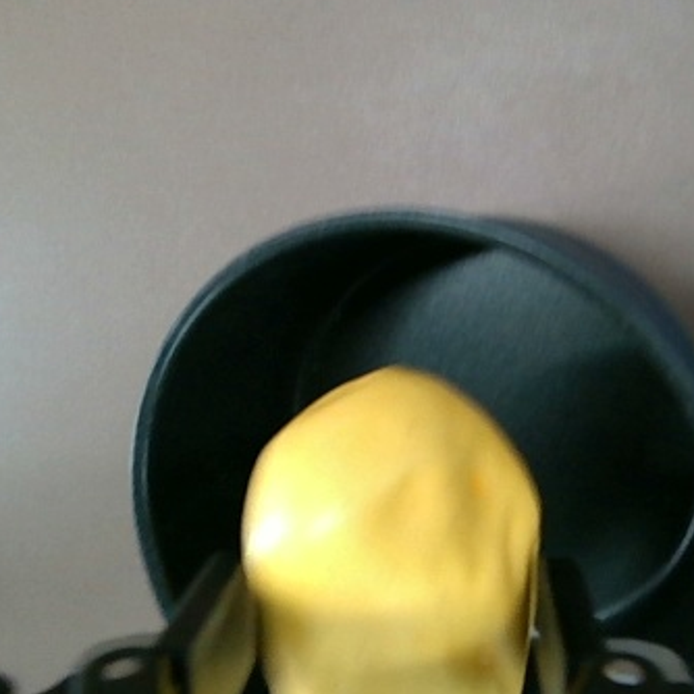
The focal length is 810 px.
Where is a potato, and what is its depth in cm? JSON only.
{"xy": [393, 574], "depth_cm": 13.6}
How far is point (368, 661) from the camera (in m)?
0.137
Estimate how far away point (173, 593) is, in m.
0.220
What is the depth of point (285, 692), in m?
0.142
